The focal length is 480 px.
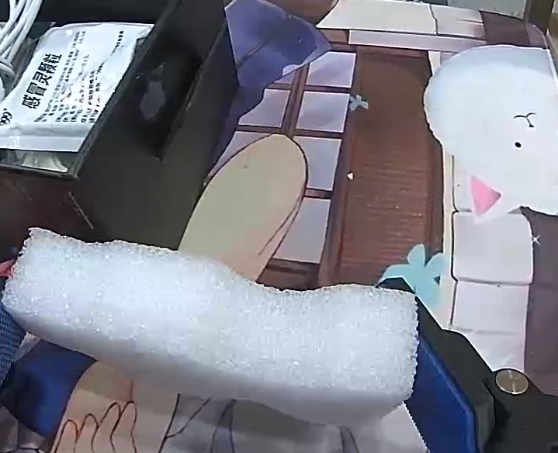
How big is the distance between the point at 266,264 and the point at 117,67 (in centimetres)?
9.0

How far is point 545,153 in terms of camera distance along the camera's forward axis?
0.189 m

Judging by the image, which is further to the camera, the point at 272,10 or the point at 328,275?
the point at 272,10

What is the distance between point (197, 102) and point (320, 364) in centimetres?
11.3

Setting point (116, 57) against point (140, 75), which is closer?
point (140, 75)

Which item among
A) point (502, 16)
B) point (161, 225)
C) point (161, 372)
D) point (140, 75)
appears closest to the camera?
point (161, 372)

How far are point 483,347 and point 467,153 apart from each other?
0.084 m

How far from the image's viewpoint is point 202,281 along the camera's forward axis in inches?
3.68

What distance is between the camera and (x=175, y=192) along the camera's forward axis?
0.163 meters

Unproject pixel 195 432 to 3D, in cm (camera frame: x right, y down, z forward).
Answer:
(-2.4, 6.6, 14.1)

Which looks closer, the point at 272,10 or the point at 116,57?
the point at 116,57

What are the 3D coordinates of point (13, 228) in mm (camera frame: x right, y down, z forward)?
(-86, 3, 138)

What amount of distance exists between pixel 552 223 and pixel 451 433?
0.126 meters

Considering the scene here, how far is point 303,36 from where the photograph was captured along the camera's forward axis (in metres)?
0.243

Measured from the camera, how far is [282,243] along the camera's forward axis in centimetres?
17.7

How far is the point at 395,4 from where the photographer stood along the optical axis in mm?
256

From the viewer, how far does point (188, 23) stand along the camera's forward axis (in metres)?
0.150

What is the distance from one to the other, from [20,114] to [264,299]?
12.2cm

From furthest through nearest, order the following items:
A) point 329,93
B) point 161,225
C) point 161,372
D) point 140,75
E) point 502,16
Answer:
1. point 502,16
2. point 329,93
3. point 161,225
4. point 140,75
5. point 161,372

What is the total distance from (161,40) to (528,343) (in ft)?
0.520

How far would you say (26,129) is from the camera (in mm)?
149

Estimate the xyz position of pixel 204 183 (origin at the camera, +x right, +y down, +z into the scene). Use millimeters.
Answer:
(-30, -17, 191)

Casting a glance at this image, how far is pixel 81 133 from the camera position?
0.501 feet
